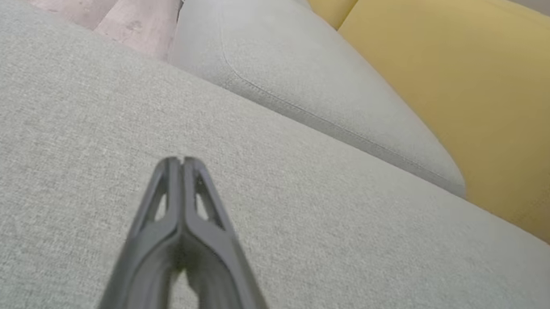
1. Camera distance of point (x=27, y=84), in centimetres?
Around 23.1 cm
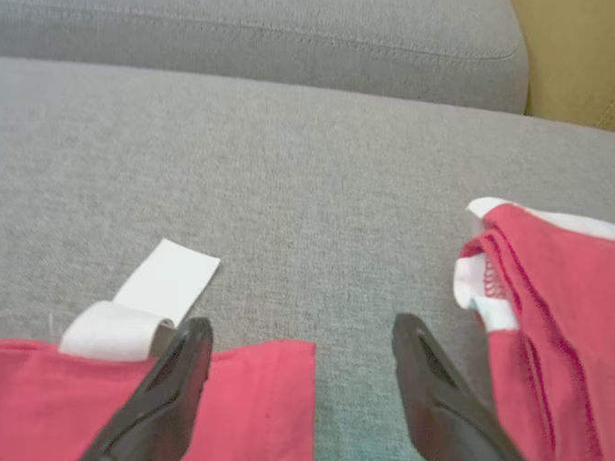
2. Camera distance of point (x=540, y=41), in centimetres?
Around 48.3 cm
